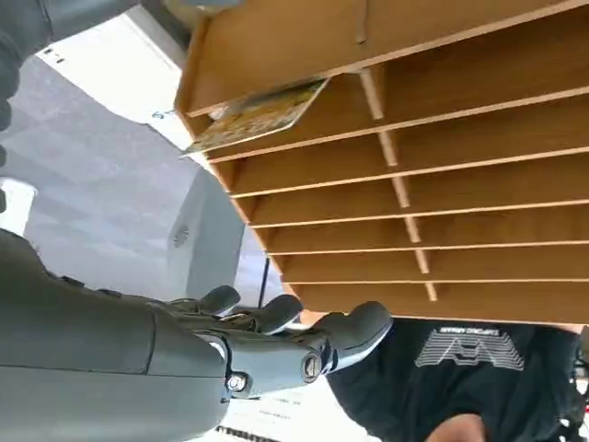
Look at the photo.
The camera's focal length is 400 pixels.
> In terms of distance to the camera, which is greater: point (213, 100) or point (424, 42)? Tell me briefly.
Point (213, 100) sits farther back.
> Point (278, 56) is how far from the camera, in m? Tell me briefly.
I'd say 0.190 meters.
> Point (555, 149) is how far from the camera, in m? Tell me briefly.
0.163 meters or so.
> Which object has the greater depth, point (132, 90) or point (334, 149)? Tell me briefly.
It would be point (132, 90).
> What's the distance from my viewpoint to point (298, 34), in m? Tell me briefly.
About 0.188 meters from the camera.
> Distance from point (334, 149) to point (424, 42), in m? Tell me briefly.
The distance is about 0.077 meters.
